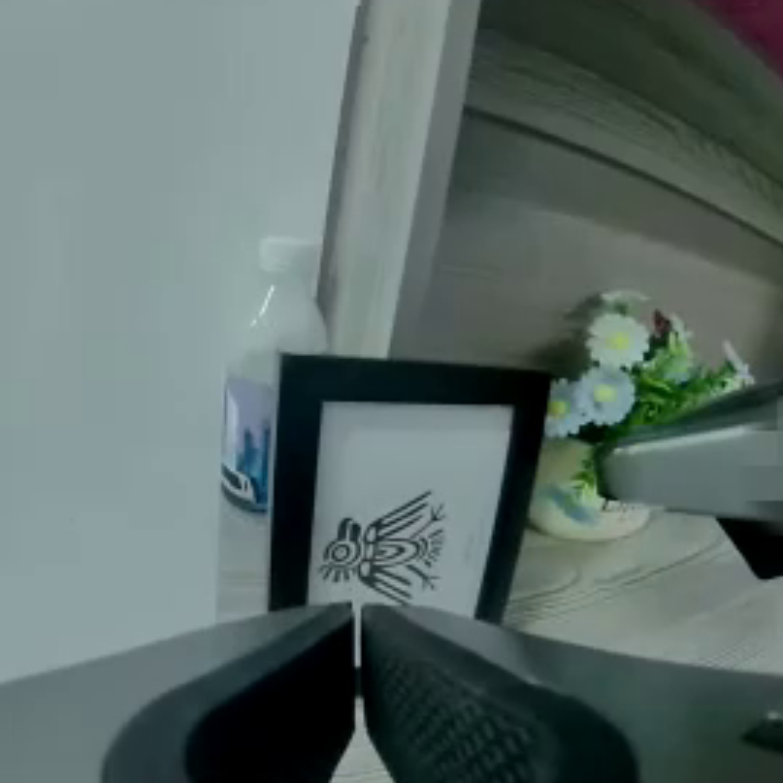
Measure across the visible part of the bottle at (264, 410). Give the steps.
Actual span ≈ 16.6 cm
Edges: (241, 505), (307, 243)
Apparent span = √((307 − 241)² + (505 − 243)²) = 270 px
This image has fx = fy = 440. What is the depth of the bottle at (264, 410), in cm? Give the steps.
Distance from the camera = focal length × actual span / apparent span = 440 × 16.6 / 270 = 27.1 cm
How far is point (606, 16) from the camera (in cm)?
17.6
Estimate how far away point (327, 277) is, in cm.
27.2
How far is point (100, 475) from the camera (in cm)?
29.4
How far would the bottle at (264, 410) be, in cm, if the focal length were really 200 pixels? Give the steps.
Distance from the camera = focal length × actual span / apparent span = 200 × 16.6 / 270 = 12.3 cm
